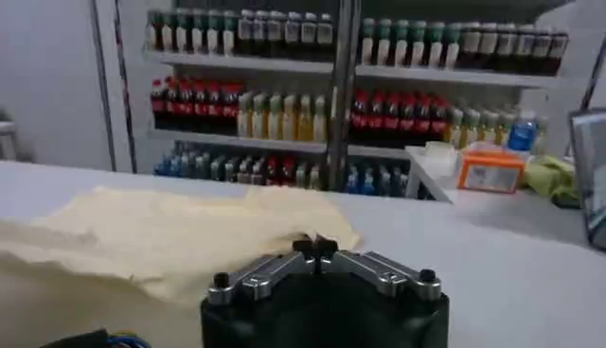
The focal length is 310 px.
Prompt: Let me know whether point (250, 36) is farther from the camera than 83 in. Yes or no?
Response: no

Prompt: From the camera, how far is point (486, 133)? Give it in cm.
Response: 138.5

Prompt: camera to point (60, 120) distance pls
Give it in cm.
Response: 224.3

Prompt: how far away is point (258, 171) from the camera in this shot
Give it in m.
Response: 1.539

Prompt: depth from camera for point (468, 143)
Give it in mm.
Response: 1404

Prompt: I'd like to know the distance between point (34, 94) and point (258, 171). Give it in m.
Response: 1.900

